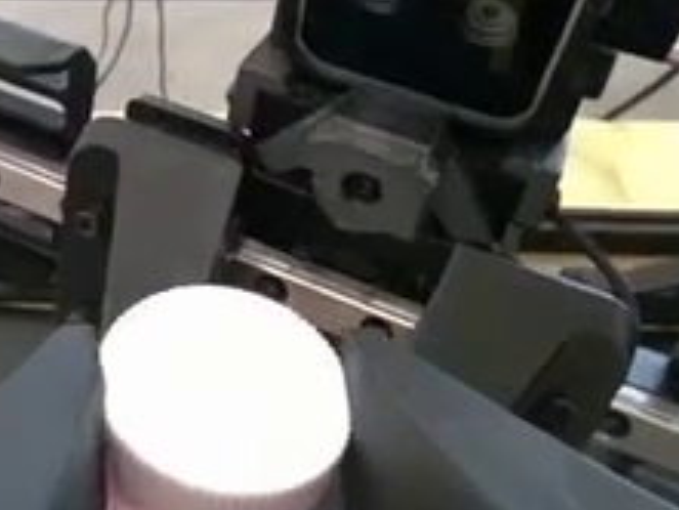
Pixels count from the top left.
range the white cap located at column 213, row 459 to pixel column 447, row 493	24 millimetres
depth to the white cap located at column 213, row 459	93 millimetres
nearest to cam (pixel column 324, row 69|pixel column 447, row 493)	pixel column 447, row 493
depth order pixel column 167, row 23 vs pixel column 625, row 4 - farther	pixel column 167, row 23
